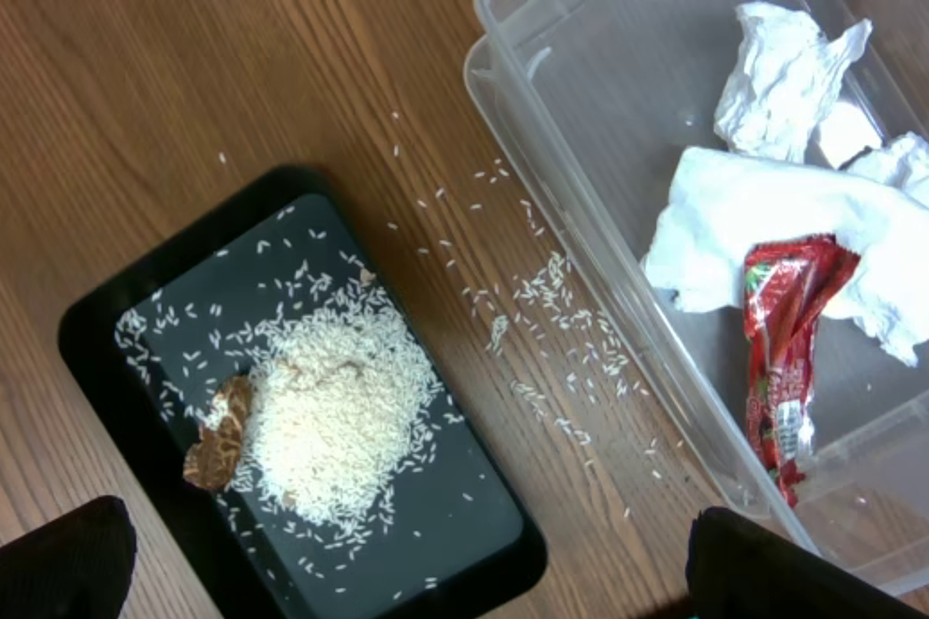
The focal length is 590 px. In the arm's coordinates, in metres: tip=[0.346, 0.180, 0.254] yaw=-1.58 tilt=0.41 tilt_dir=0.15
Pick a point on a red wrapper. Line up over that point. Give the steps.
Red wrapper: pixel (797, 271)
Going straight down, the gripper lands at: (442, 357)
Offset right in the image: about 0.183 m
Offset up in the image: about 0.053 m
Image right, in the arm's axes = (cos(yaw), sin(yaw)) = (cos(-1.58), sin(-1.58)) = (-0.009, -1.000)
Image up, in the arm's axes = (-sin(yaw), cos(yaw)) = (1.000, -0.009)
Move = offset right * image right + offset up * image up = 0.183 * (-0.009, -1.000) + 0.053 * (1.000, -0.009) = (0.051, -0.183) m
Goal = tip + move = (0.346, 0.180) + (0.051, -0.183) = (0.397, -0.003) m
Length of the move = sqrt(0.051^2 + (-0.183)^2) = 0.190 m
Already lined up (within 0.02 m)? 0.190 >= 0.02, so no
